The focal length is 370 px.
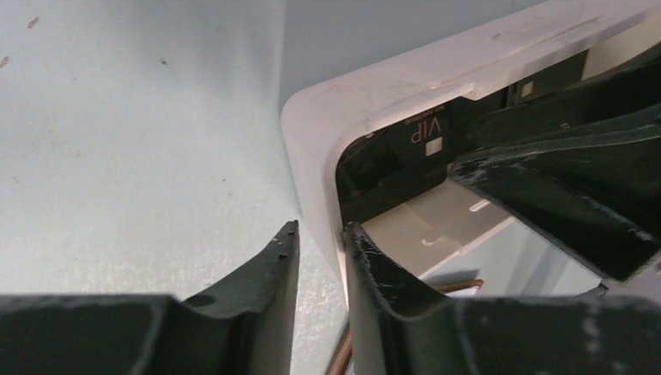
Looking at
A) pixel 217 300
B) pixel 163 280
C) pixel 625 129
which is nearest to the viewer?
pixel 217 300

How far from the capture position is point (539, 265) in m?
0.45

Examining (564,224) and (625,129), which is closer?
(625,129)

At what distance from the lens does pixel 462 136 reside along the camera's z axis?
0.708 feet

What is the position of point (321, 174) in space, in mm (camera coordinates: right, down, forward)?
(-3, -5, 130)

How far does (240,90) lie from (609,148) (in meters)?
0.14

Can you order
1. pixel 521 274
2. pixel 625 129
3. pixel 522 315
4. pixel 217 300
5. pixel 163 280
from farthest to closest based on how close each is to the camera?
1. pixel 521 274
2. pixel 163 280
3. pixel 625 129
4. pixel 217 300
5. pixel 522 315

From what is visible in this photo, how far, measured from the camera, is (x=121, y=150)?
0.473 ft

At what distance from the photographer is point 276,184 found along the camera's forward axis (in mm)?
192

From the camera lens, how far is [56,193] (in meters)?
0.14

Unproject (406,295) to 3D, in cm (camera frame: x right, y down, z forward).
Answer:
(1.5, 2.2, 7.7)

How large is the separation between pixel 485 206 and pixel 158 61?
18.2 centimetres

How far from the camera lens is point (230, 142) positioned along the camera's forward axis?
16.7 cm

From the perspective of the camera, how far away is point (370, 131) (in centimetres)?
12.5

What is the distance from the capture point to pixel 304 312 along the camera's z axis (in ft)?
0.83

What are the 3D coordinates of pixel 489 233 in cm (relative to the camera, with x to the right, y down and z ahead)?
(8.6, 2.5, 20.4)

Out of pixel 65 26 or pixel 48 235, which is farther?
pixel 48 235

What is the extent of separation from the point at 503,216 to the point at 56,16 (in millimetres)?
218

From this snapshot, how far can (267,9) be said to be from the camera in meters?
0.15

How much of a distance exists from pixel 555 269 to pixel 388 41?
444 mm

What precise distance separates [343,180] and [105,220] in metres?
0.11

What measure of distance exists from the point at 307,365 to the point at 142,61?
0.24m

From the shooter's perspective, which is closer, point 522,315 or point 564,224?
point 522,315
